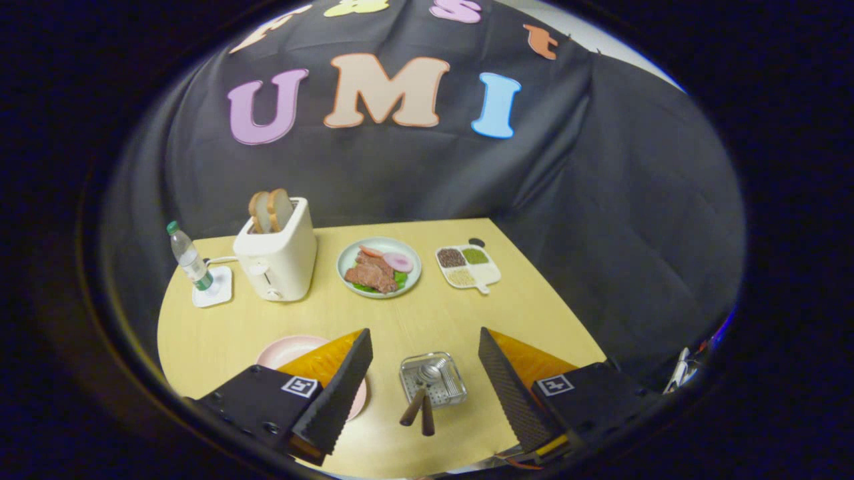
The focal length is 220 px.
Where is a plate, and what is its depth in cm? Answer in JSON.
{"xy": [383, 244], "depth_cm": 58.7}
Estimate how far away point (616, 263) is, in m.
0.528
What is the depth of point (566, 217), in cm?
76.8
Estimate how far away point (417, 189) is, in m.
0.739
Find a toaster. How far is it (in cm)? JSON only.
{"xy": [277, 254], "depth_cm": 30.2}
